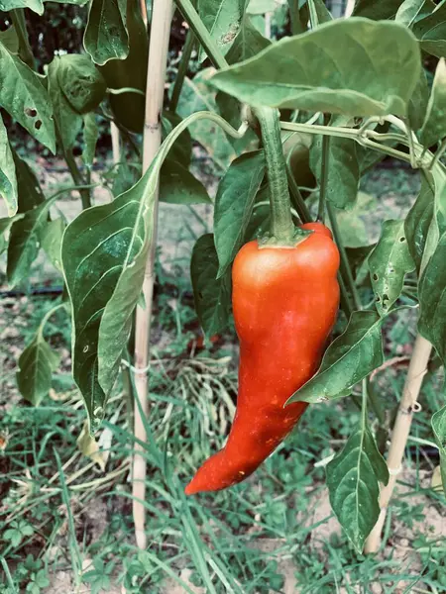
Operator: I'm curious how wide the bamboo stake at [401, 433] is.
Robot: 10 millimeters.
Operator: What's the end-to-end length of the green stem of pepper plant at [276, 174]?
Robot: 68 millimeters.
Operator: To pick up the green stem of pepper plant at [276, 174], how wide is it across?
Robot: 9 millimeters.
Operator: What's the distance from my viewpoint to the red chili pepper at [275, 347]?
Robot: 445 millimeters.
Operator: Which object lies further away from the lens, the green stem of pepper plant at [276, 174] or the bamboo stake at [401, 433]?
Robot: The bamboo stake.
